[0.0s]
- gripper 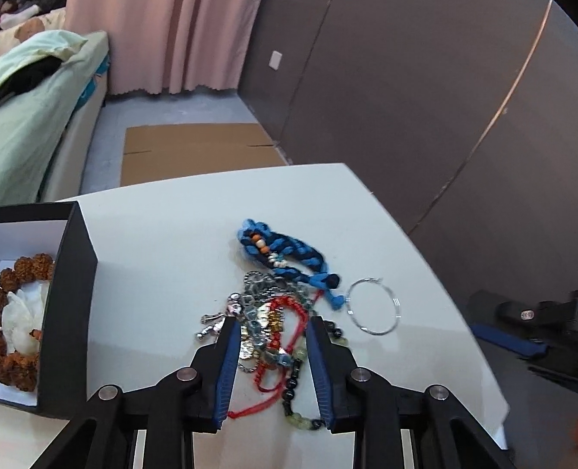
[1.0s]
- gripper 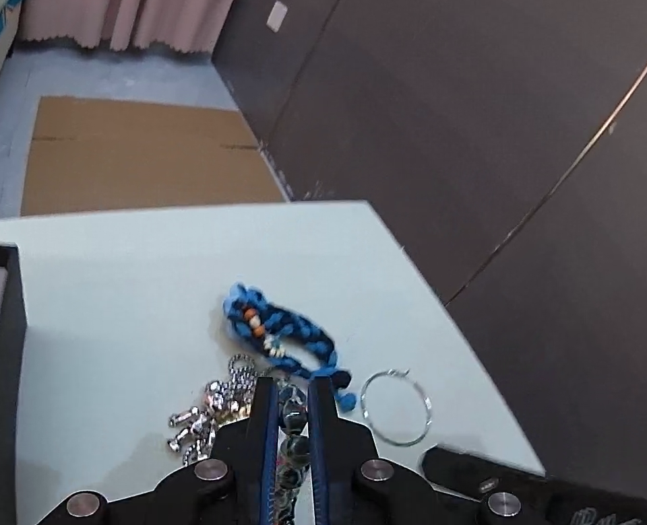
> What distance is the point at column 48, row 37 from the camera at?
About 1.091 metres.
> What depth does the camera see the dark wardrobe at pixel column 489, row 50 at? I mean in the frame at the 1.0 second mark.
About 0.619 metres.
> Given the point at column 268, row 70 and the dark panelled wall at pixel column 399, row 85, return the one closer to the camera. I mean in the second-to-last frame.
The dark panelled wall at pixel column 399, row 85.
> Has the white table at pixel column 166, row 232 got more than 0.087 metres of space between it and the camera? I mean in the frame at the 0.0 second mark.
Yes.
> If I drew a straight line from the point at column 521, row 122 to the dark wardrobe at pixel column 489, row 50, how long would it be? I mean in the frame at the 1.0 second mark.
About 0.151 metres.
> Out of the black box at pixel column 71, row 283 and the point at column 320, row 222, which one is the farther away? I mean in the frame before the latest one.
The point at column 320, row 222.
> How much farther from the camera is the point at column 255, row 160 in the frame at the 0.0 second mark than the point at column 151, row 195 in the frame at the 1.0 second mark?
0.174 metres.
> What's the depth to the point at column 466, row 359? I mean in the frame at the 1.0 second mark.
About 0.298 metres.
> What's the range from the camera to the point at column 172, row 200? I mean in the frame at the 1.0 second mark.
About 0.919 metres.
